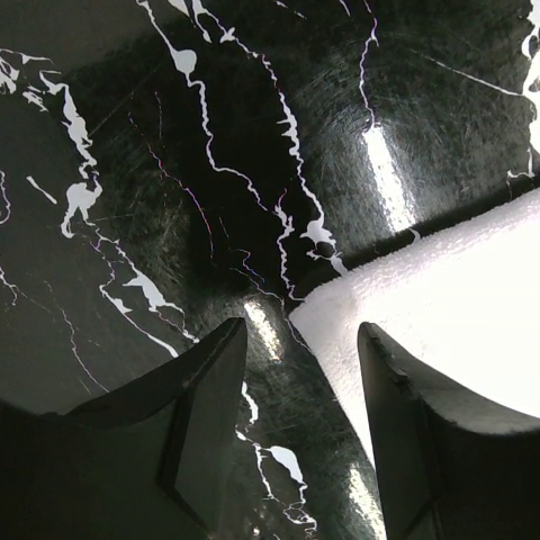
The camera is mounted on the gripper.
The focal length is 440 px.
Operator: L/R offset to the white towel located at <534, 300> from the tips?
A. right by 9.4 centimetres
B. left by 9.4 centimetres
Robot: A.
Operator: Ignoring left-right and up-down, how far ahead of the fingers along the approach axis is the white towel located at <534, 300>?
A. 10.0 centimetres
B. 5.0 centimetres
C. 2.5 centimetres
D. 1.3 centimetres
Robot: C.
